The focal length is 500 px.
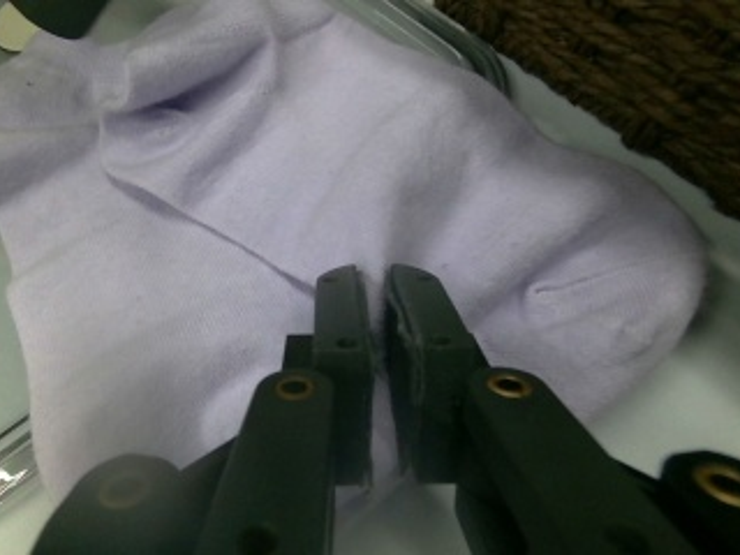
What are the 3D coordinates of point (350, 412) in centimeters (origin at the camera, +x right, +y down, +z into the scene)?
(-0.3, 1.9, 7.2)

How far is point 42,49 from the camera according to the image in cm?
15.1

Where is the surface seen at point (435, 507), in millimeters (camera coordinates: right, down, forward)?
(13, 47, 104)

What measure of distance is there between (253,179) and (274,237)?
0.021 metres

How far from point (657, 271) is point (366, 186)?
5.8cm

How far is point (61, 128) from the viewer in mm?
135

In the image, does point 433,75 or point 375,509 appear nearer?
point 375,509

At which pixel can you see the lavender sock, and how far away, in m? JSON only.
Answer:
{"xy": [327, 218], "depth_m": 0.105}

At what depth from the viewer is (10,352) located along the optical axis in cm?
12.2

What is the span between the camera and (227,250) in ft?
0.356

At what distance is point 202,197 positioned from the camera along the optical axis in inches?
4.66

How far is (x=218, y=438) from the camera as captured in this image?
3.52 inches

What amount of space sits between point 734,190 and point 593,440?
0.094 meters

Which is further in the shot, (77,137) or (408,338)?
(77,137)

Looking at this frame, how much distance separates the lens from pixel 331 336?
0.076m

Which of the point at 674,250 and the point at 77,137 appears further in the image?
the point at 77,137

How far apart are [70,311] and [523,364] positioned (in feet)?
0.303

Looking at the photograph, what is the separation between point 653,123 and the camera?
0.128 meters
